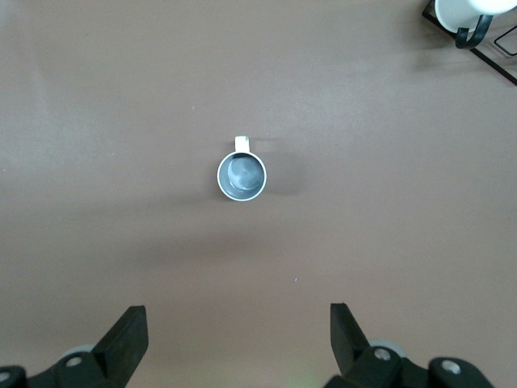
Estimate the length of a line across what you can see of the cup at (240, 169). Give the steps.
Real size ≈ 9.6 cm
Edges: (218, 183), (260, 158)
Size in pixels = √((260 - 218)² + (183 - 158)²) = 49 px
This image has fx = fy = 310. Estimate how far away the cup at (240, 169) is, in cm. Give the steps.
Distance = focal length × real size / size in pixels = 310 × 9.6 / 49 = 60.7 cm
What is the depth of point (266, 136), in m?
0.602
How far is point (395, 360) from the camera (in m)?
0.101
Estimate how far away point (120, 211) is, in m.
0.642
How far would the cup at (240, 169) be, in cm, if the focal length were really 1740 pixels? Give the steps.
Distance = focal length × real size / size in pixels = 1740 × 9.6 / 49 = 340.9 cm
